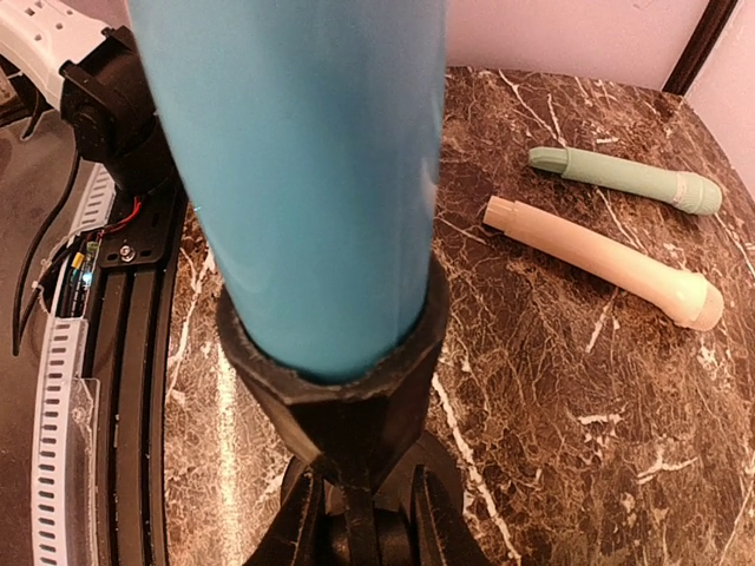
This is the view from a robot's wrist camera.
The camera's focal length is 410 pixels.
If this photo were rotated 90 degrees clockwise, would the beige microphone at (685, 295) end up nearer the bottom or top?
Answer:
bottom
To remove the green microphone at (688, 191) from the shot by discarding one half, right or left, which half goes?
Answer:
right
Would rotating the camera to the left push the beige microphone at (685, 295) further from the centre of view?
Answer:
yes
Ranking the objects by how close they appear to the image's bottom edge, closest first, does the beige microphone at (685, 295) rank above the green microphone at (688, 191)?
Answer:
yes
